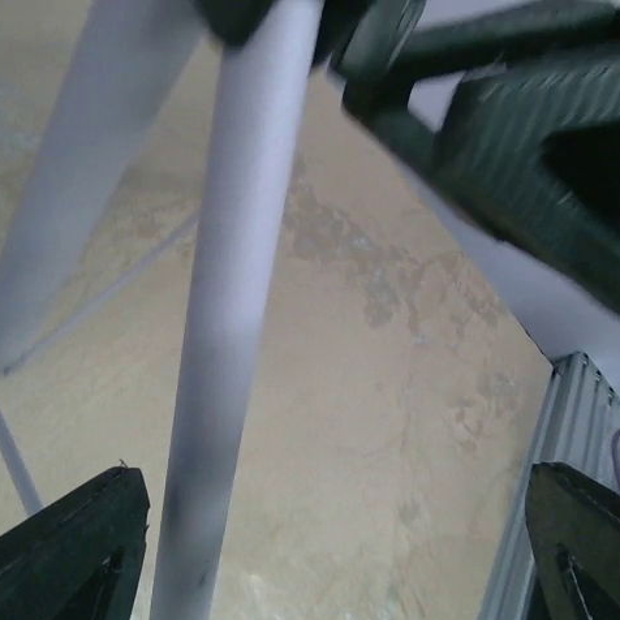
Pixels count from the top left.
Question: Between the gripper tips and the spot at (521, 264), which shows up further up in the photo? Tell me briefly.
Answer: In the photo, the spot at (521, 264) appears further up.

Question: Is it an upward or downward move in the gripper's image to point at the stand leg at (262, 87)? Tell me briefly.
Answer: Direction: up.

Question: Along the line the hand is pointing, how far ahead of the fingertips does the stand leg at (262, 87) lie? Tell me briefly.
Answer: The stand leg at (262, 87): 1.4 centimetres.

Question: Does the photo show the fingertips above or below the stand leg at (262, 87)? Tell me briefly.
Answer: The fingertips appear below the stand leg at (262, 87) in the photo.

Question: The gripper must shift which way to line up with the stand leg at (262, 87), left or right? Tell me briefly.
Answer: Easy: left.

